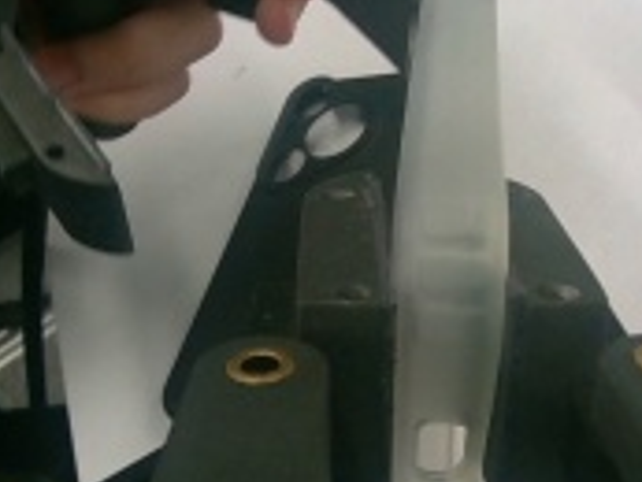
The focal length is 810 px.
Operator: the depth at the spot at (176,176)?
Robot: 39.3 cm.
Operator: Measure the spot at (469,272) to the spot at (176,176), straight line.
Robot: 32.6 cm.
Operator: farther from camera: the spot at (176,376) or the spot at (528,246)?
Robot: The spot at (176,376).
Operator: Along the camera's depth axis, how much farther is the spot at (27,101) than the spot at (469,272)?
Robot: 6.5 cm.
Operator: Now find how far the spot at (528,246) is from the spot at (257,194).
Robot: 25.5 cm.
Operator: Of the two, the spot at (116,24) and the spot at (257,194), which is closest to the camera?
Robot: The spot at (116,24).
